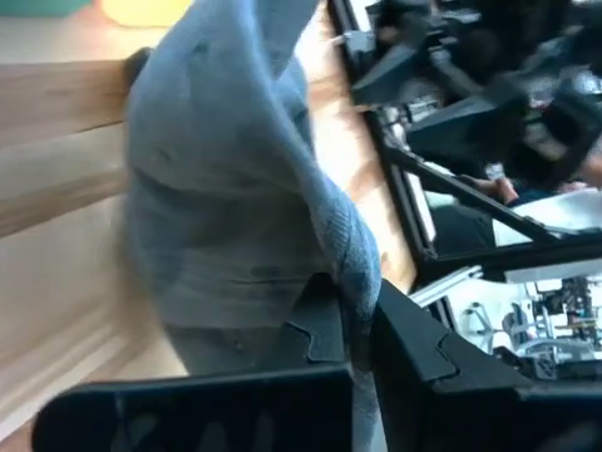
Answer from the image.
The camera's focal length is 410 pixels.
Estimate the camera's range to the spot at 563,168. 242 mm.
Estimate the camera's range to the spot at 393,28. 313 mm.
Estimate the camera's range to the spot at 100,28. 297 mm.
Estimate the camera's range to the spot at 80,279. 252 mm.
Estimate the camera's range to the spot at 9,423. 211 mm.
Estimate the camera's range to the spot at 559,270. 607 mm.
